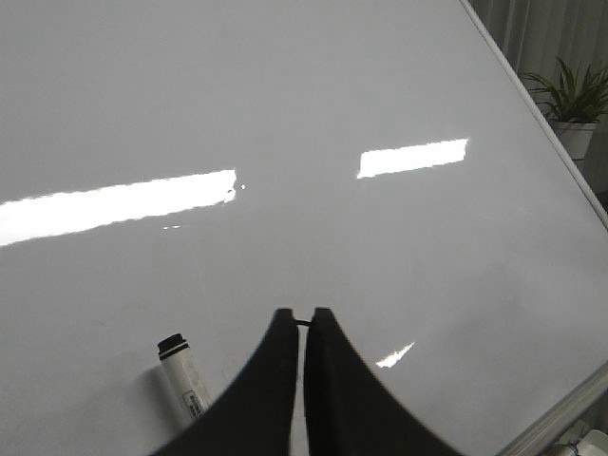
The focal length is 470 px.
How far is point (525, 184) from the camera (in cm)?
55.4
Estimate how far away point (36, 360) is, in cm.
24.1
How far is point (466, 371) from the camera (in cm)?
37.6
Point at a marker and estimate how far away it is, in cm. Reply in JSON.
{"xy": [174, 349], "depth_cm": 24.9}
